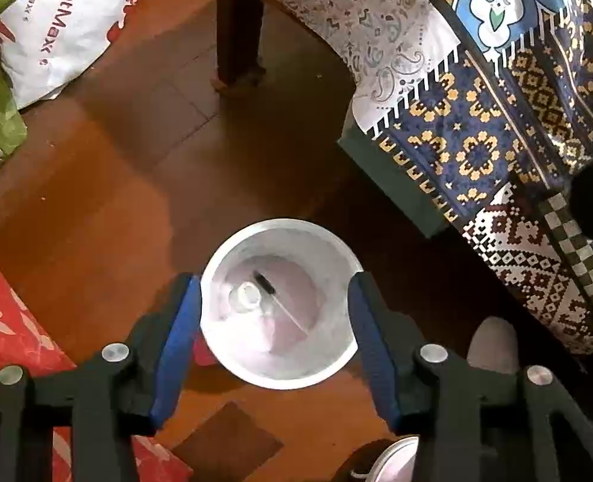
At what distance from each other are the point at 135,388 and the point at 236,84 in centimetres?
63.5

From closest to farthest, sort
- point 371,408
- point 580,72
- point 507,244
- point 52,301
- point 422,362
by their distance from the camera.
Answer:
1. point 422,362
2. point 580,72
3. point 507,244
4. point 52,301
5. point 371,408

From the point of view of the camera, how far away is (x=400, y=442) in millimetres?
498

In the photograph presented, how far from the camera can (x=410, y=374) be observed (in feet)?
0.259

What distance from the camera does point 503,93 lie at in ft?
0.784

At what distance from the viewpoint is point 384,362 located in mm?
86

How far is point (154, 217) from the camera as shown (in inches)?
22.31

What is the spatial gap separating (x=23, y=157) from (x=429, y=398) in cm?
72.0

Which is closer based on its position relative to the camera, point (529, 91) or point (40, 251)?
point (529, 91)

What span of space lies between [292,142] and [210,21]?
0.317 meters

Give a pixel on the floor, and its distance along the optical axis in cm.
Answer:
[129,186], 56.6 cm

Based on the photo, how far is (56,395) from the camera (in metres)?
0.065

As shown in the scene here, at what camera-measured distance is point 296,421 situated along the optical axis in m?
0.556

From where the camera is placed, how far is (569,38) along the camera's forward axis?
0.620 ft

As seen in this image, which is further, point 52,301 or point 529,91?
point 52,301

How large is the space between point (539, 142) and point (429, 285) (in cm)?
41.0

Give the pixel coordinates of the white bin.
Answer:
(282,373)

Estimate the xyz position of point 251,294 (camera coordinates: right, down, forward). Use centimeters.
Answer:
(-6.7, 8.0, 54.7)

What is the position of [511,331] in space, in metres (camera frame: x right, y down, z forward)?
(0.403, 0.183, 0.602)
